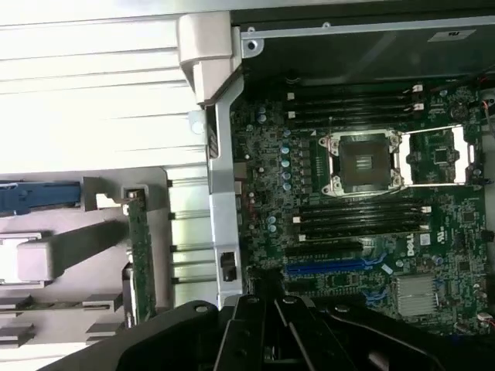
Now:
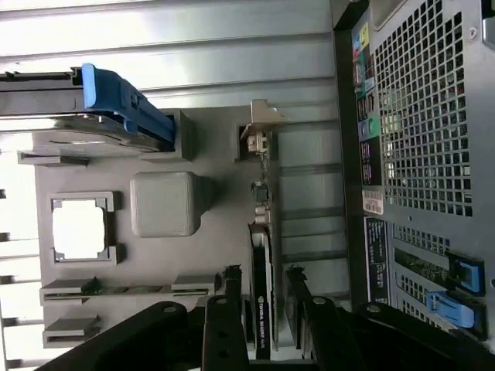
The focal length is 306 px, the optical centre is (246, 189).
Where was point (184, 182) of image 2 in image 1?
[45, 248]
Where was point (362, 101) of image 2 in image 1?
hidden
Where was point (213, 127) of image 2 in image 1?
[117, 184]
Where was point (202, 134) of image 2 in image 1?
[109, 189]
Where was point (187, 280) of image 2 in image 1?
[95, 298]
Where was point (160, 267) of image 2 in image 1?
[79, 288]
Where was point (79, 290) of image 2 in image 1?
[13, 306]
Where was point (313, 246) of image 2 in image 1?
[195, 272]
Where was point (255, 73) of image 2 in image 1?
[150, 142]
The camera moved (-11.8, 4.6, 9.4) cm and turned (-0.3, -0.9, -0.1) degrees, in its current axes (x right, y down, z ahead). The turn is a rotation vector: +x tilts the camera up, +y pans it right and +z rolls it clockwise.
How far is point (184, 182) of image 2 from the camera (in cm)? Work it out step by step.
Match in image 1: (45, 248)
Lens distortion: small
Without the rotation = (45, 248) rotated by (0.3, 0.9, 0.1) degrees = (52, 245)
Disparity in x = 52 - 184 = -132 px
Pixels from centre = 52 - 246 = -194 px
Depth = (focal length * move right - pixels from centre * move ahead) / disparity = (306 * (-11.8) - (-194) * 9.4) / (-132) = (-3610.8 - (-1823.6)) / (-132) = -1787.2 / (-132) = 13.5 cm
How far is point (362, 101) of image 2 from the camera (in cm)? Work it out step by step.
Match in image 1: hidden, so can't triangulate
Depth ≈ 24.6 cm
